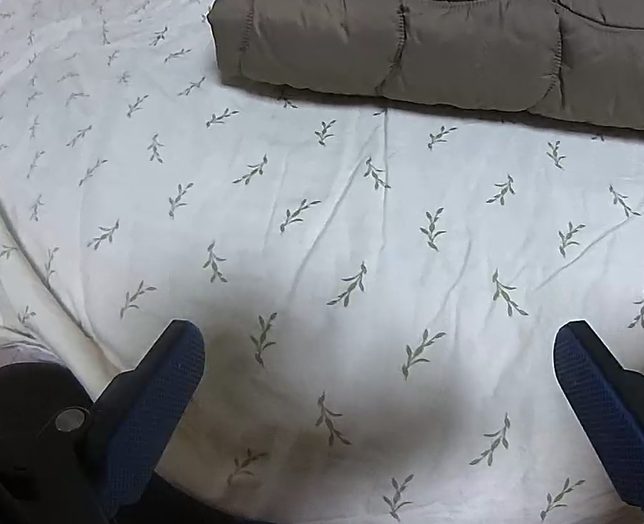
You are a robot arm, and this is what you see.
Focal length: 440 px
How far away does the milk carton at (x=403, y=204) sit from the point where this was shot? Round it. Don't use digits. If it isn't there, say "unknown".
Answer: unknown
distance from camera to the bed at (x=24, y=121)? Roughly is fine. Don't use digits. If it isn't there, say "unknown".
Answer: Three hundred thirty millimetres.
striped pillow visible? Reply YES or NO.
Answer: NO.
